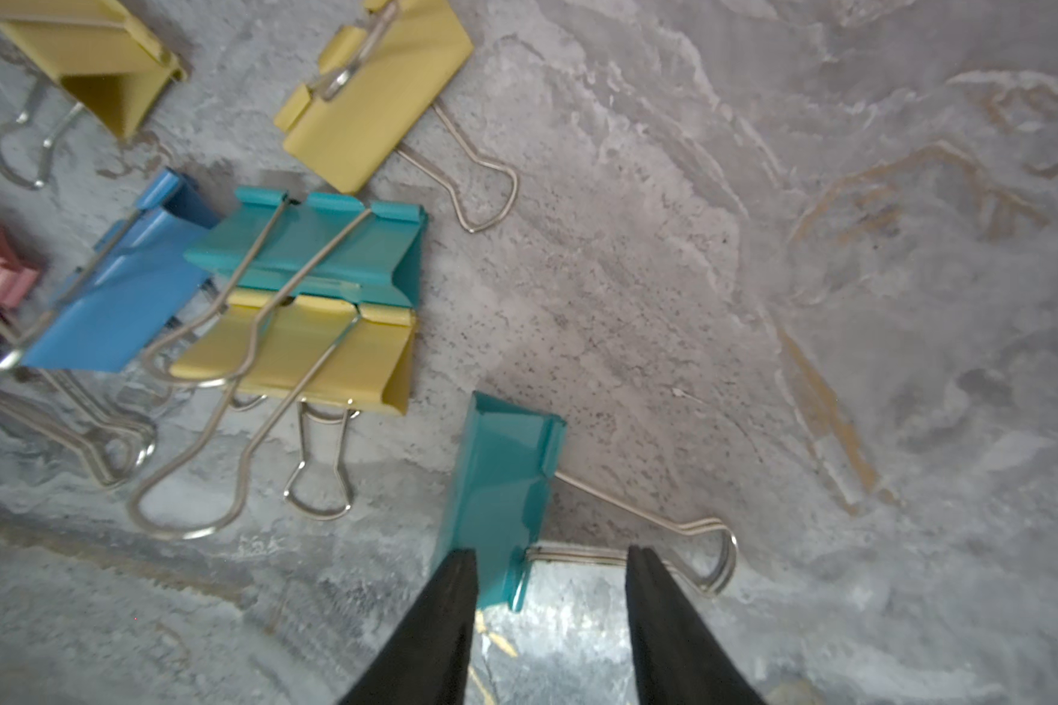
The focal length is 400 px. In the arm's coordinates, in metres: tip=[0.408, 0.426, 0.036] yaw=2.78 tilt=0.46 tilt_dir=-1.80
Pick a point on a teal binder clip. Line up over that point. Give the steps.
Teal binder clip: at (506, 484)
Where the gripper would land: (561, 528)
Offset right in the image ≈ -0.012 m
Offset up in the image ≈ 0.018 m
Image right, in the arm's axes = (cos(yaw), sin(yaw)) = (cos(2.78), sin(2.78)) = (-0.935, 0.354)
Image up, in the arm's axes = (-sin(yaw), cos(yaw)) = (-0.354, -0.935)
Move = offset right · image right + offset up · image up = -0.012 · (-0.935, 0.354) + 0.018 · (-0.354, -0.935) = (0.005, -0.021) m
Goal = tip + move = (0.408, 0.426) + (0.005, -0.021) = (0.413, 0.405) m
Distance to move = √(0.005² + (-0.021)²) = 0.022 m
Lined up already (within 0.02 m)? 0.022 ≥ 0.02, so no
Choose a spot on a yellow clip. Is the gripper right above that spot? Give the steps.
Yellow clip: at (299, 351)
Where the gripper would land: (561, 528)
Offset right in the image ≈ -0.065 m
Offset up in the image ≈ 0.047 m
Image right, in the arm's axes = (cos(yaw), sin(yaw)) = (cos(2.78), sin(2.78)) = (-0.935, 0.354)
Image up, in the arm's axes = (-sin(yaw), cos(yaw)) = (-0.354, -0.935)
Move = offset right · image right + offset up · image up = -0.065 · (-0.935, 0.354) + 0.047 · (-0.354, -0.935) = (0.044, -0.067) m
Goal = tip + move = (0.408, 0.426) + (0.044, -0.067) = (0.452, 0.359) m
Distance to move = √(0.044² + (-0.067)²) = 0.080 m
Lined up (within 0.02 m)? 0.080 ≥ 0.02, so no
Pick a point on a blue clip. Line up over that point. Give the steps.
Blue clip: at (125, 296)
Where the gripper would land: (561, 528)
Offset right in the image ≈ -0.115 m
Offset up in the image ≈ 0.060 m
Image right, in the arm's axes = (cos(yaw), sin(yaw)) = (cos(2.78), sin(2.78)) = (-0.935, 0.354)
Image up, in the arm's axes = (-sin(yaw), cos(yaw)) = (-0.354, -0.935)
Move = offset right · image right + offset up · image up = -0.115 · (-0.935, 0.354) + 0.060 · (-0.354, -0.935) = (0.086, -0.097) m
Goal = tip + move = (0.408, 0.426) + (0.086, -0.097) = (0.494, 0.329) m
Distance to move = √(0.086² + (-0.097)²) = 0.130 m
Lined up already (within 0.02 m)? 0.130 ≥ 0.02, so no
